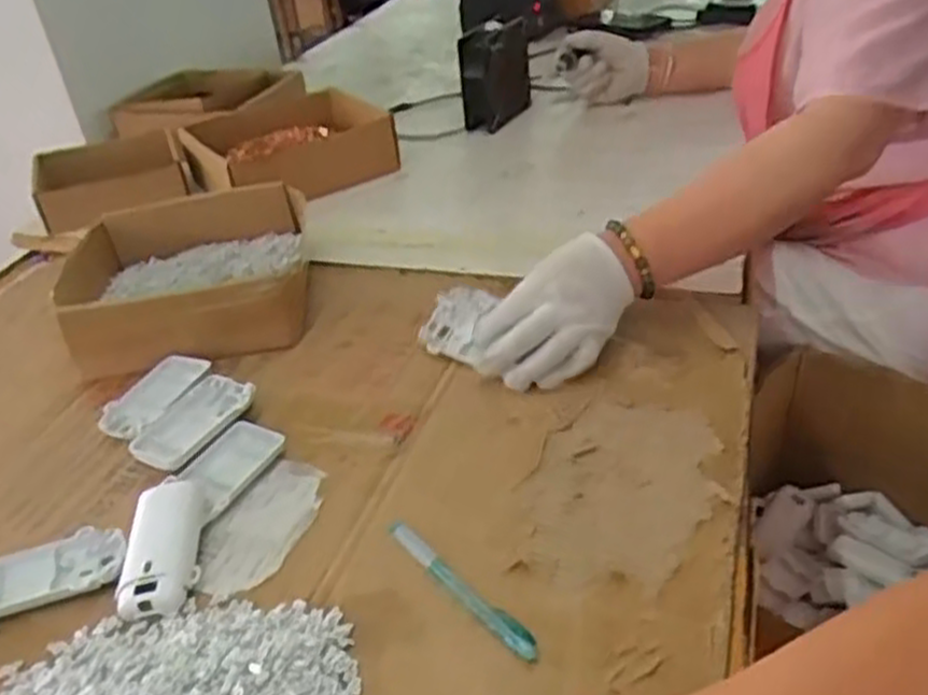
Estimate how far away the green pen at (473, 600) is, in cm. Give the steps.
Edge pixels: (394, 523), (537, 656)
True size across the line of sight ≈ 11.4 cm
Size in the image = √((537 - 394)² + (656 - 523)²) = 195 px
Focal length ≈ 840 px
Depth = focal length × true size / size in the image = 840 × 11.4 / 195 = 49.1 cm
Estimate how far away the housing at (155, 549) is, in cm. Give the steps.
Edge pixels: (181, 479), (148, 617)
True size across the line of sight ≈ 8.9 cm
Size in the image = √((181 - 148)² + (617 - 479)²) = 142 px
Depth = focal length × true size / size in the image = 840 × 8.9 / 142 = 52.6 cm
